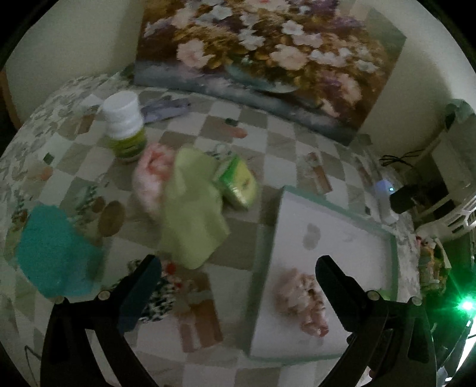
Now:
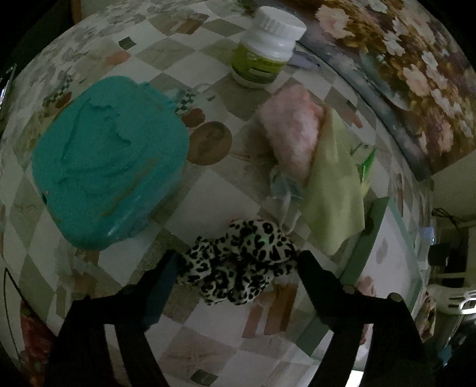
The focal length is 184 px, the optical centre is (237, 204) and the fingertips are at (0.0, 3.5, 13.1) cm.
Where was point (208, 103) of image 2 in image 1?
[105, 189]
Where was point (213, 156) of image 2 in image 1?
[116, 227]
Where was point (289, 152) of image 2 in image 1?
[145, 206]
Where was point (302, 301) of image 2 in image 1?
[225, 313]
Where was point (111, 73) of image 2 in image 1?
[44, 189]
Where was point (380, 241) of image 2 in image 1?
[303, 228]
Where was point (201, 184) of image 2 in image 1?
[114, 248]
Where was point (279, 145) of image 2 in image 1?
[141, 203]
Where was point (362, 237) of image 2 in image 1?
[269, 235]
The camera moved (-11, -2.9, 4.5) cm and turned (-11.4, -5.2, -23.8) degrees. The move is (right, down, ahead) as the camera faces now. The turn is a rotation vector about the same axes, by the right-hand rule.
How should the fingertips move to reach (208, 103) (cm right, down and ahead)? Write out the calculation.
Match in image 1: (105, 189)
Lens distortion: too large to triangulate
Depth ≈ 17.6 cm
Right of the camera ≈ -3.1 cm
Down from the camera ≈ -11.0 cm
Offset = (right, down, depth) - fingertips = (-3.1, -11.0, 17.6) - (0.0, 3.5, 13.1) = (-3.1, -14.5, 4.5) cm
Would closing now pinch that exact spot? no
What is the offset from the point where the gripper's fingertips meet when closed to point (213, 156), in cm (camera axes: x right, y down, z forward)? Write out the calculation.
Match in image 1: (116, 227)
Lens distortion: too large to triangulate
Depth ≈ 16.9 cm
Right of the camera = (x - centre x) × depth / focal length = (213 - 237) × 16.9 / 184 = -2.2 cm
Down from the camera = (y - centre y) × depth / focal length = (156 - 204) × 16.9 / 184 = -4.4 cm
Offset = (right, down, depth) - fingertips = (-2.2, -4.4, 16.9) - (0.0, 3.5, 13.1) = (-2.2, -7.9, 3.8) cm
Would closing now pinch that exact spot? no
